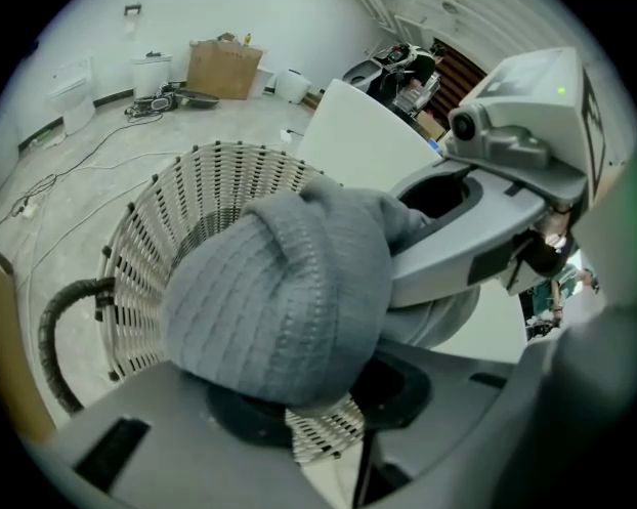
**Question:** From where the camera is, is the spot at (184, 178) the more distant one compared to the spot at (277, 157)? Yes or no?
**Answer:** no

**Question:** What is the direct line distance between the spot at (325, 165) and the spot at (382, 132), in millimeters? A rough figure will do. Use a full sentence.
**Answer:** distance from the spot at (325, 165) to the spot at (382, 132) is roughly 160 mm

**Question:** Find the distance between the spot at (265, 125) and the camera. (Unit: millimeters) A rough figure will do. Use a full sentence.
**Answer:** From where the picture was taken, the spot at (265, 125) is about 1097 mm away.

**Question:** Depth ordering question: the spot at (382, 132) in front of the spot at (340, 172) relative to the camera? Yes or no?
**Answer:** yes

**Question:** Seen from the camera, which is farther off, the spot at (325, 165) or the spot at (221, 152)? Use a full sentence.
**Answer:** Measured from the camera, the farther of the spot at (325, 165) and the spot at (221, 152) is the spot at (325, 165).

